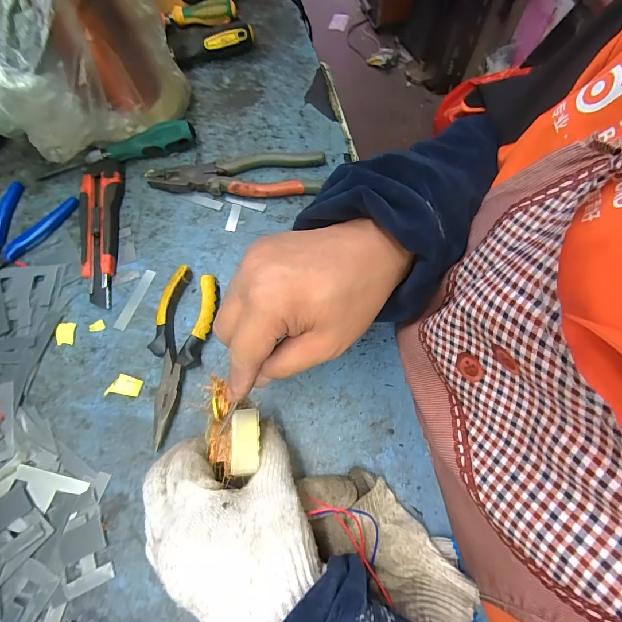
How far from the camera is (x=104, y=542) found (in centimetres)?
27.5

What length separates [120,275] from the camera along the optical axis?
0.36m

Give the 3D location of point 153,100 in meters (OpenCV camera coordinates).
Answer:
(-0.179, -0.239, 0.404)

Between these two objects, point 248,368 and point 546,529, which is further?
point 248,368

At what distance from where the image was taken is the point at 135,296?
35.2cm

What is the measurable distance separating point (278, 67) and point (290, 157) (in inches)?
6.96

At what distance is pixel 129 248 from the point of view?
37.5cm

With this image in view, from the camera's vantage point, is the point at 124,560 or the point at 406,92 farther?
the point at 406,92

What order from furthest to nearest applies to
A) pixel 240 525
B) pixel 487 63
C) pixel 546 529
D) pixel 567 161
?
1. pixel 487 63
2. pixel 240 525
3. pixel 567 161
4. pixel 546 529

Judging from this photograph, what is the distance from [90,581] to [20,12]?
435 mm

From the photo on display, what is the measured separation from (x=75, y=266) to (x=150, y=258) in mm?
78

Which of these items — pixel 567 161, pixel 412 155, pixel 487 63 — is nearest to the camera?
pixel 567 161

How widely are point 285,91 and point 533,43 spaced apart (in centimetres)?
164.8

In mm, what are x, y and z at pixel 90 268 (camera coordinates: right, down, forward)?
(-217, -42, 350)

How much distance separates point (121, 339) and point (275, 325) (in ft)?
0.68

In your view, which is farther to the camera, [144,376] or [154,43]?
[154,43]

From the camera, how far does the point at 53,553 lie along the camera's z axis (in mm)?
271

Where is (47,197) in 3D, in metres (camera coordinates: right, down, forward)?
(-0.300, -0.129, 0.406)

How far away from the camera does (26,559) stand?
0.27 m

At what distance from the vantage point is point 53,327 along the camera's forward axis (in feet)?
1.11

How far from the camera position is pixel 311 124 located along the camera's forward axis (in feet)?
1.45

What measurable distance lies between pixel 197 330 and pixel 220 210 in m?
0.14

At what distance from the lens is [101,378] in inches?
12.80
